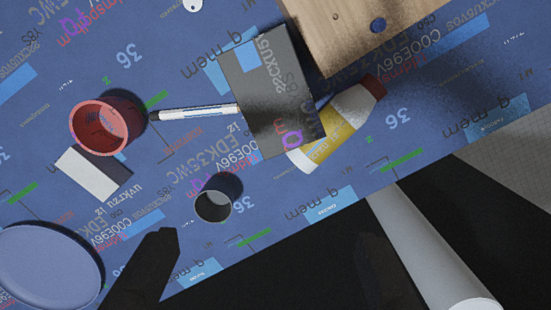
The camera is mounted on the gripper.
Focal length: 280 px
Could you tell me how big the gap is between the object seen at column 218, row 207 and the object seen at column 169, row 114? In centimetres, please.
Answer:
7.7
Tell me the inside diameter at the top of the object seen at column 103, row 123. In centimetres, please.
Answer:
5.2
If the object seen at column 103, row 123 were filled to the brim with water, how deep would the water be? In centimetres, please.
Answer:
4.0
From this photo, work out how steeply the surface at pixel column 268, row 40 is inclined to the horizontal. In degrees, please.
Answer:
0
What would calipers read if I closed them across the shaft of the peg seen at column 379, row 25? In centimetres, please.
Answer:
1.0
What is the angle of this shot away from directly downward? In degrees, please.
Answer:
21
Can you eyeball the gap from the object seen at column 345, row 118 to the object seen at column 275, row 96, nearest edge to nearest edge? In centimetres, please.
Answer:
0.7
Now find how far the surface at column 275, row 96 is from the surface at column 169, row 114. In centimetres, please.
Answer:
16.4
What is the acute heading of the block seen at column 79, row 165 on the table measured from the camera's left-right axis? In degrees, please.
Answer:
48
